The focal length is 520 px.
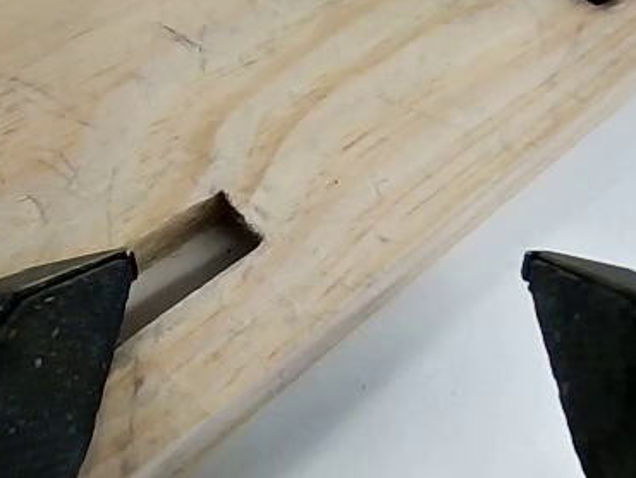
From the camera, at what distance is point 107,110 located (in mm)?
111

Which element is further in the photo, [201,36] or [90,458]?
[201,36]

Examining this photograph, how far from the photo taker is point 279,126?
111mm

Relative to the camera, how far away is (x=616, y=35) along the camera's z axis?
13.3 centimetres

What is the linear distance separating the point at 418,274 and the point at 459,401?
3.0 centimetres

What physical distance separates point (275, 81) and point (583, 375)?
8.3 centimetres

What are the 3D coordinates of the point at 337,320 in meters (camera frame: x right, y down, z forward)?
(0.004, 0.016, 0.102)

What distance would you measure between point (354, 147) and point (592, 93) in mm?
63

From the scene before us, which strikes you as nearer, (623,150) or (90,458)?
(90,458)

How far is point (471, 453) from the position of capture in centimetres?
10.7

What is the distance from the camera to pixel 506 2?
13.4cm

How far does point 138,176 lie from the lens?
10.6 cm

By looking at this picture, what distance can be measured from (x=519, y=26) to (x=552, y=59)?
0.012m

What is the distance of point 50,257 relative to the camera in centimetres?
9.9

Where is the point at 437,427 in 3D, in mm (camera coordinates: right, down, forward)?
(25, 39, 109)

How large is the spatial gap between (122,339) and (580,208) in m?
0.112

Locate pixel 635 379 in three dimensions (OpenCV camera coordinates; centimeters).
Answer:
(4.0, 1.8, 6.5)

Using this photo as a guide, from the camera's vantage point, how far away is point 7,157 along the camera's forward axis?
105mm

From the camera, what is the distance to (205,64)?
11.6cm

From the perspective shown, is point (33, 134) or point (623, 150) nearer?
point (33, 134)

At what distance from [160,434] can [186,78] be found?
2.85 inches
